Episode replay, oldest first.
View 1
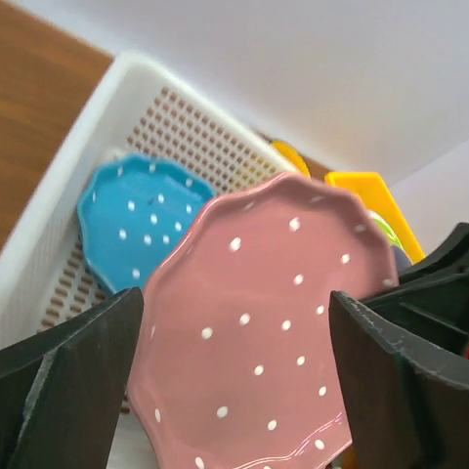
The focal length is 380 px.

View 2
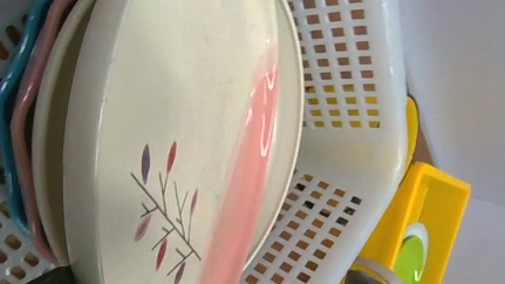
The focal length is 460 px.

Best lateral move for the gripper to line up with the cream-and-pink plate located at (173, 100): left.
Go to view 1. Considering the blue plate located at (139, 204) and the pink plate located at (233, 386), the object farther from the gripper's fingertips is the blue plate.
